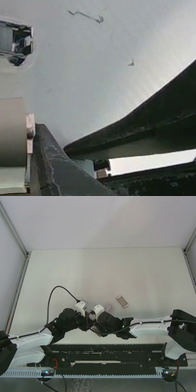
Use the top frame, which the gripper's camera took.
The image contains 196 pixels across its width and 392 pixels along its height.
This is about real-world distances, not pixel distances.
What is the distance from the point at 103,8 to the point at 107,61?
30 mm

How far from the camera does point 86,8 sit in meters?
0.230

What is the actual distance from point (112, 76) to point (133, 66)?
0.016 meters

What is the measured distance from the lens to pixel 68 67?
22.0 cm

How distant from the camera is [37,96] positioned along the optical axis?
20.7cm

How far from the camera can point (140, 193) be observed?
0.142m

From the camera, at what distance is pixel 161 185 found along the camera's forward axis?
0.443 ft

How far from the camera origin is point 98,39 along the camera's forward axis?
23.3 centimetres

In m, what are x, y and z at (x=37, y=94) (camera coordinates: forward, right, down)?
(0.207, -0.030, -0.002)

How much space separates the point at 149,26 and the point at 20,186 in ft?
0.476

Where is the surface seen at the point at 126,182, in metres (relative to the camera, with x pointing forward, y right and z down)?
(0.148, 0.009, 0.029)

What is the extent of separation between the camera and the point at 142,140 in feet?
0.486

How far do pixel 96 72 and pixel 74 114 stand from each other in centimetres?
2.7

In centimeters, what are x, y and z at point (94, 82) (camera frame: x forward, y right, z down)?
(22.8, -0.3, -0.8)

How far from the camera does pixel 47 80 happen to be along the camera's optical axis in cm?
21.1

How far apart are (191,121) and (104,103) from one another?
10.3 cm

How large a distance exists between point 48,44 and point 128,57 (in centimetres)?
5.1

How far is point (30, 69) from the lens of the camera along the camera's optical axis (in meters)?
0.206
